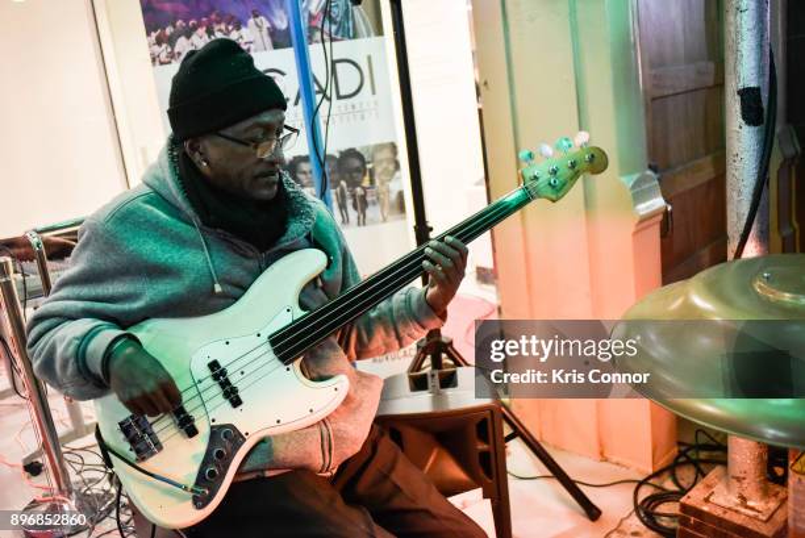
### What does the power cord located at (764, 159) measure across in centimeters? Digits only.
1

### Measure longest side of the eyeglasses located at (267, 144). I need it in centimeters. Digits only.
16

